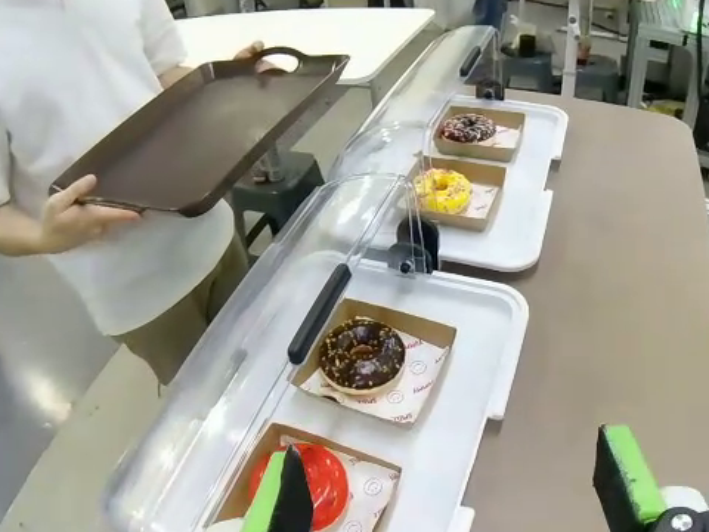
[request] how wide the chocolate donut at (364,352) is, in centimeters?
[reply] 9.2
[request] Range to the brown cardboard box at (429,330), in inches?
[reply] 23.4
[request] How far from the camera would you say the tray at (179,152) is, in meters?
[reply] 0.615
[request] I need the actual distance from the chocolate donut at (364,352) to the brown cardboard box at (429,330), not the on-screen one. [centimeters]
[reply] 7.9
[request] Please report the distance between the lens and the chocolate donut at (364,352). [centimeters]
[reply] 56.6
